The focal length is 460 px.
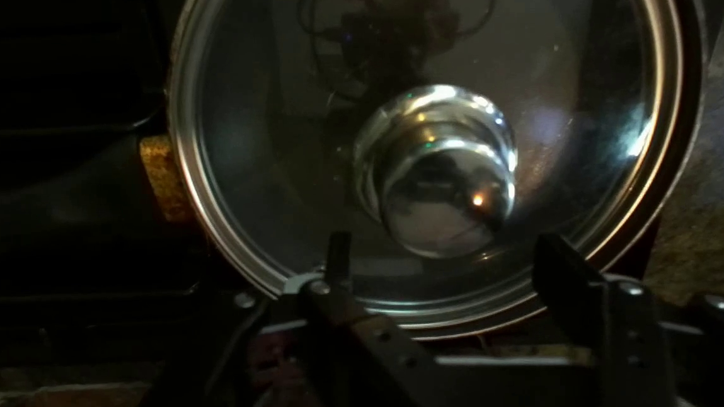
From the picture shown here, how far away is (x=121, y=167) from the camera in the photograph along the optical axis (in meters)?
0.181

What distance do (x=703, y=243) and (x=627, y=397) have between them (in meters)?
0.316

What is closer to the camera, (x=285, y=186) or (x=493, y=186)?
(x=493, y=186)

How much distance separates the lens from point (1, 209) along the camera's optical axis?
18.2 cm

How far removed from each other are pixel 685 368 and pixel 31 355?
39.3 centimetres

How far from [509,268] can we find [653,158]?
0.074m

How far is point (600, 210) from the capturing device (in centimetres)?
20.3

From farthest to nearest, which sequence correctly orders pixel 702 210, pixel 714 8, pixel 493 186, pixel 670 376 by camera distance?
pixel 702 210 → pixel 714 8 → pixel 493 186 → pixel 670 376

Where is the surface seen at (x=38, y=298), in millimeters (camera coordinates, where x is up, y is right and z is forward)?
(-54, -185, 262)

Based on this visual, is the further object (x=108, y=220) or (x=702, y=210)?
(x=702, y=210)

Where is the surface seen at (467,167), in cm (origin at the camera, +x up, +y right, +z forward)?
(1.2, 3.6, 15.9)

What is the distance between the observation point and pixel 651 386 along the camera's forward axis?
0.261 feet

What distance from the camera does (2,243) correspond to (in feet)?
0.623

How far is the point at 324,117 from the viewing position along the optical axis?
187mm

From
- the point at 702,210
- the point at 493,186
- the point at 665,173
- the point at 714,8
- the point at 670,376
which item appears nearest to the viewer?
the point at 670,376

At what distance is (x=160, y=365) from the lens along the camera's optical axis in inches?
14.08

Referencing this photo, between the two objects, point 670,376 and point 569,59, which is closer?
point 670,376

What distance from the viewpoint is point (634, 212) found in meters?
0.196

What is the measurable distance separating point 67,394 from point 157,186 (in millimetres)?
296

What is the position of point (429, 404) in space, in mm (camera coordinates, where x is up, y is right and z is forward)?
(-32, 11, 73)

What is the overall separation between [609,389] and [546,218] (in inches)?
5.52

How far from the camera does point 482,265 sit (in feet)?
0.711

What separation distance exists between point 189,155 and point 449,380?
0.444 ft
